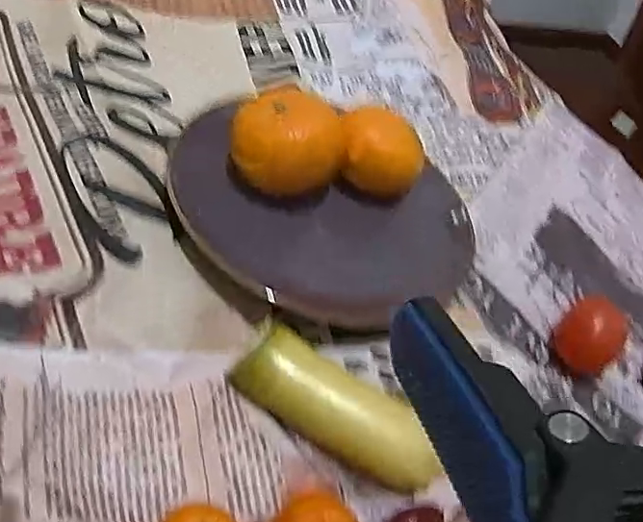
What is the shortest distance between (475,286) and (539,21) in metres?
1.923

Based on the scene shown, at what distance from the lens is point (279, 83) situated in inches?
17.97

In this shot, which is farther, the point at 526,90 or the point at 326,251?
the point at 526,90

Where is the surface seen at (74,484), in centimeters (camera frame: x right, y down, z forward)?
(-9.6, 9.8, 22.1)

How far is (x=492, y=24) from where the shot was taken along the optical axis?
0.685 meters

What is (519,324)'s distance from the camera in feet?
1.212

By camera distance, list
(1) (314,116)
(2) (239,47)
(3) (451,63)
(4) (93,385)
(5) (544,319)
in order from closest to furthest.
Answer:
1. (4) (93,385)
2. (1) (314,116)
3. (5) (544,319)
4. (2) (239,47)
5. (3) (451,63)

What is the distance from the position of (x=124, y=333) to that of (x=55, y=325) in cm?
3.4

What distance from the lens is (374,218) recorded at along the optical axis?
377 millimetres

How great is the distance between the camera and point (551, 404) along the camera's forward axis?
1.109 feet

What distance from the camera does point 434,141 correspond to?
17.67 inches

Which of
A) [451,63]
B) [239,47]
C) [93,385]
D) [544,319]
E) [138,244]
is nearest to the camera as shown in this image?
[93,385]

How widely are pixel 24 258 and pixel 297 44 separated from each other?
0.321m

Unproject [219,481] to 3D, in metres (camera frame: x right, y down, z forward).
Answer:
(-0.039, 0.098, 0.247)

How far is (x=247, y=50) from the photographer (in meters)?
0.478

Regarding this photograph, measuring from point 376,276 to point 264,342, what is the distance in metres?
0.092

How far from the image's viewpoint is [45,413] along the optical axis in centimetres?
23.7

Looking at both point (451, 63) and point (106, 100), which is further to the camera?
point (451, 63)

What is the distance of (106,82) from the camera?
396 mm

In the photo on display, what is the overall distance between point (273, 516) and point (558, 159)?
0.375 m

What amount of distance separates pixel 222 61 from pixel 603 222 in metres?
0.344

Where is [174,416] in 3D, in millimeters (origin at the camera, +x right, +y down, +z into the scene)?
(-63, 73, 259)

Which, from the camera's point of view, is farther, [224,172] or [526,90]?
[526,90]
